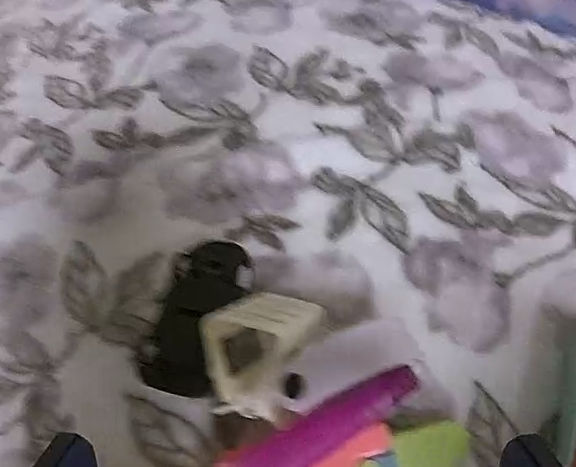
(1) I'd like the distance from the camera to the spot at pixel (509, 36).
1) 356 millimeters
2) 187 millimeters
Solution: 1
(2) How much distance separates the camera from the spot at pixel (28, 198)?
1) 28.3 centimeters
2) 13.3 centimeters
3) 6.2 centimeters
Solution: 1
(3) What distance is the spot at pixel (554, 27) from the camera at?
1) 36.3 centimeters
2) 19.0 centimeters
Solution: 1
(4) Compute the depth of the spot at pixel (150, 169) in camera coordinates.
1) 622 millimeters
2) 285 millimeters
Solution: 2
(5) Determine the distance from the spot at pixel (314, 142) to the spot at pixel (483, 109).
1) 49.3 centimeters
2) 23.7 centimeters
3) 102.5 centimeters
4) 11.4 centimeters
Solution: 4
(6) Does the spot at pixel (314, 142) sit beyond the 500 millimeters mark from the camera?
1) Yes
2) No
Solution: 2
